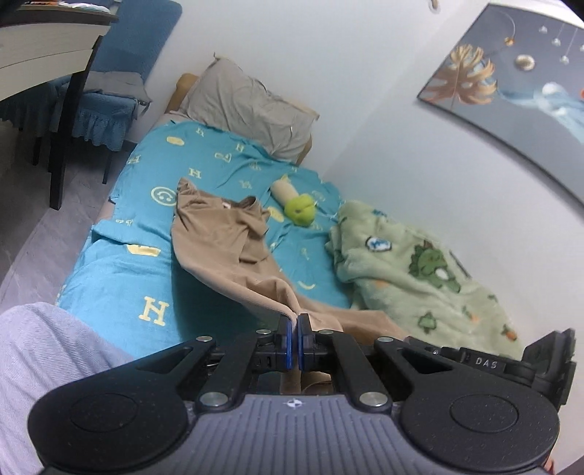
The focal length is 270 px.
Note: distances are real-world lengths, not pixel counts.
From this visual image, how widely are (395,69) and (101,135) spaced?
5.794ft

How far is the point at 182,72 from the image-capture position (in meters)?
1.186

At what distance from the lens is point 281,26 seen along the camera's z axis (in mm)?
1127

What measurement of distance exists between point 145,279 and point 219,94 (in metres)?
1.118

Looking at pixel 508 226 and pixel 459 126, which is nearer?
pixel 508 226

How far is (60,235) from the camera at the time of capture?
2.543ft

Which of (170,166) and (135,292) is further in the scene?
(170,166)

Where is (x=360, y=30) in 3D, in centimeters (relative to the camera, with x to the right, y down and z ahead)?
(40.1, -136.3, 119.6)

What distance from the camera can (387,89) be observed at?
1.495 m

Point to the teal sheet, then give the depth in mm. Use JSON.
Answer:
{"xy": [120, 270], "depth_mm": 406}

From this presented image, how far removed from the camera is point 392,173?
1373mm

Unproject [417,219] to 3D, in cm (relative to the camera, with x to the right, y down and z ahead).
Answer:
(59.2, -16.9, 120.1)

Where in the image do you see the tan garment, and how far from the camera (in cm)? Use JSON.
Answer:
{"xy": [223, 234], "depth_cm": 60.7}

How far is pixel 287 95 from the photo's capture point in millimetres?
1429

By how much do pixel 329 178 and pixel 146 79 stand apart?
1.358 metres

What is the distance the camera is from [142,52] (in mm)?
985

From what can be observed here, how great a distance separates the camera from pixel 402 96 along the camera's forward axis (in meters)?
1.398

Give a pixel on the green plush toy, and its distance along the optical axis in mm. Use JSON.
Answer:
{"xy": [299, 210], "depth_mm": 948}

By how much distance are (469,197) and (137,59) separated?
1812 mm

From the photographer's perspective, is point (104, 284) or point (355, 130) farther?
point (355, 130)
